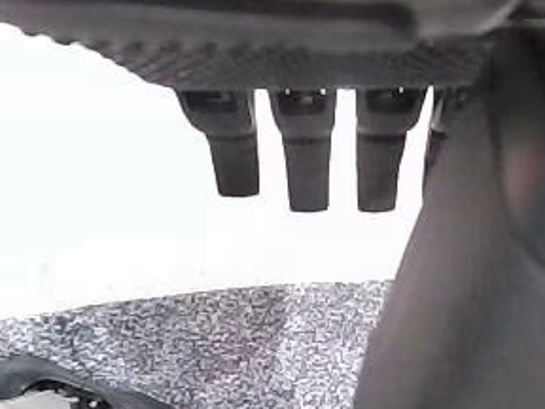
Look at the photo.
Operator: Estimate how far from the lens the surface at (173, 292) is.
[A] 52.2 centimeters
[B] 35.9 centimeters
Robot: [A]
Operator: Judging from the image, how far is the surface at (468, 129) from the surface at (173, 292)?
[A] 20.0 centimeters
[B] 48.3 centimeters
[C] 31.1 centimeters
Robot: [B]
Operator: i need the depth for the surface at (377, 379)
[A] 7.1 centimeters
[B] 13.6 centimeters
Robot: [A]
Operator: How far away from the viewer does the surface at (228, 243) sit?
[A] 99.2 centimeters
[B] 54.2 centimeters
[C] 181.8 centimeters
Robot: [B]
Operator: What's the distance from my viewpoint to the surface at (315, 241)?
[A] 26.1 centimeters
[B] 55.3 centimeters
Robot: [B]
